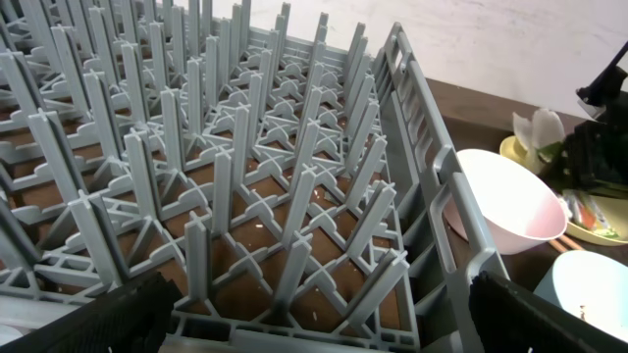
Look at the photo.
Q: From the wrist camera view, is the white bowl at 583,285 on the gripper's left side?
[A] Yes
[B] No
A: [B]
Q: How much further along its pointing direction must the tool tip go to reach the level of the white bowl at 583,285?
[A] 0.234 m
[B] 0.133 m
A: [B]
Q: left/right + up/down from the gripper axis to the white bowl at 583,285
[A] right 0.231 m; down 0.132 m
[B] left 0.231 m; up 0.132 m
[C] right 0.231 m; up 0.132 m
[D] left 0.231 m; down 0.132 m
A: [A]
